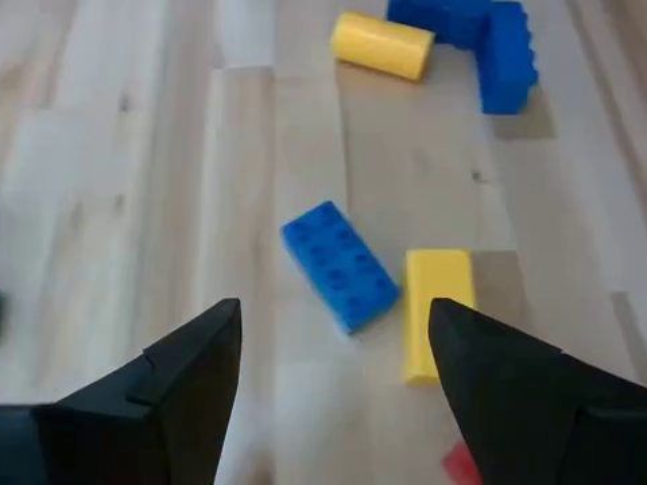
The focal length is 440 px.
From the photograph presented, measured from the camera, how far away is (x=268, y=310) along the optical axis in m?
0.233

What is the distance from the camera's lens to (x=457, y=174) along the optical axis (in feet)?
0.890

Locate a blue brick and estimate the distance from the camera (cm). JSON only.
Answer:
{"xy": [340, 264], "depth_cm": 22.3}

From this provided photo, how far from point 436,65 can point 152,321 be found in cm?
25.0

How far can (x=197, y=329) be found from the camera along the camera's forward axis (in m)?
0.085

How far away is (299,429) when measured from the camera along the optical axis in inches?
8.24

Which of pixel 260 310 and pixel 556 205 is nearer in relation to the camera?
pixel 260 310

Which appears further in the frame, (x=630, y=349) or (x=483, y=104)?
(x=483, y=104)

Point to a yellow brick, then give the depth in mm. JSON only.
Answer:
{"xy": [440, 275], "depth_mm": 213}

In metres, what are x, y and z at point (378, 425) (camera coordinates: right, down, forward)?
(0.026, 0.088, 0.211)

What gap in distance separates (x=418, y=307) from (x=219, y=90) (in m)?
0.198

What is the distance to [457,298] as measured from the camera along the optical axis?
0.685ft

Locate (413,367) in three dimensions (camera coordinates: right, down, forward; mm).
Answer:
(41, 58, 205)

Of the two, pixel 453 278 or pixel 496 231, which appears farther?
pixel 496 231

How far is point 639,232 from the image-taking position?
0.846ft

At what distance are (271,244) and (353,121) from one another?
10.1cm

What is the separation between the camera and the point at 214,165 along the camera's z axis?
0.270m

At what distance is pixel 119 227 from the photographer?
25.0 cm
